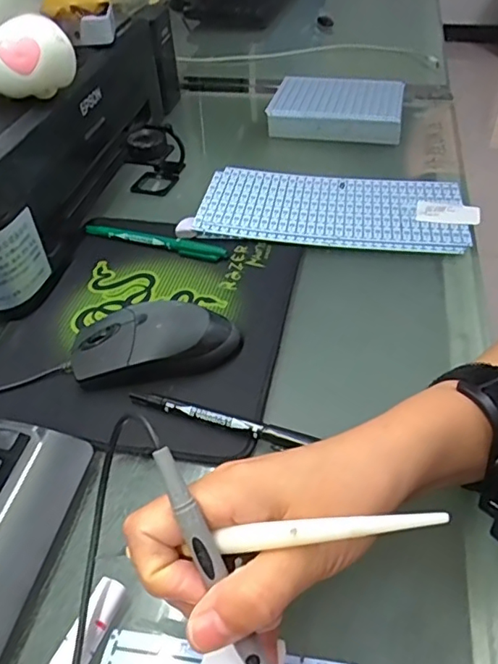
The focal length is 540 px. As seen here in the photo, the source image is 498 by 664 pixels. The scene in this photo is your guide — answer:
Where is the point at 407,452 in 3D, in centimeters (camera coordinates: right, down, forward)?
(7.1, 5.4, 24.0)

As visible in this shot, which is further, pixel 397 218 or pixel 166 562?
pixel 397 218

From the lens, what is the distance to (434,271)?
17.80 inches

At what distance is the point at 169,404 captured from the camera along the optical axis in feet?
1.135

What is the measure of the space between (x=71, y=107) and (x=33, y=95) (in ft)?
0.121

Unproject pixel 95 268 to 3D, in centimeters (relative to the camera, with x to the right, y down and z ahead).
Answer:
(-13.1, -5.5, 47.3)

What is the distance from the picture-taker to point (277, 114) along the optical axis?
0.629m

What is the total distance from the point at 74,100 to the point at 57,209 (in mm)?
95

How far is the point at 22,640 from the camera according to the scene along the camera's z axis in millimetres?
259

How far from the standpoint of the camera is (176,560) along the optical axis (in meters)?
0.212

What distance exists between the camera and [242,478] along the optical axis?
22.1 cm

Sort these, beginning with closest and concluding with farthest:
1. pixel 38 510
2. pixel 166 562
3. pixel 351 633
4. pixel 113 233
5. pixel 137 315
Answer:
pixel 166 562, pixel 351 633, pixel 38 510, pixel 137 315, pixel 113 233

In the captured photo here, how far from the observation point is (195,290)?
1.461 feet

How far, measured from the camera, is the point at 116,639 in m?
0.255

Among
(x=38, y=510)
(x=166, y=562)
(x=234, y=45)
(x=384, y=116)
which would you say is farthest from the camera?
(x=234, y=45)

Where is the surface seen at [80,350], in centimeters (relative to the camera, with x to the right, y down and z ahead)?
(-11.3, 1.2, 37.2)

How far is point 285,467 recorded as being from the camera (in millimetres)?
225

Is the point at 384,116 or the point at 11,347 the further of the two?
the point at 384,116

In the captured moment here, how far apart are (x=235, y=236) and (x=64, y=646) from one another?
0.340 m

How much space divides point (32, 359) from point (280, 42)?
1.340m

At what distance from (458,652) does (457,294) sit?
26.5cm

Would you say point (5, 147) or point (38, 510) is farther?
point (5, 147)

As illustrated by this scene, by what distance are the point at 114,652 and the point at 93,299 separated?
26.6 centimetres
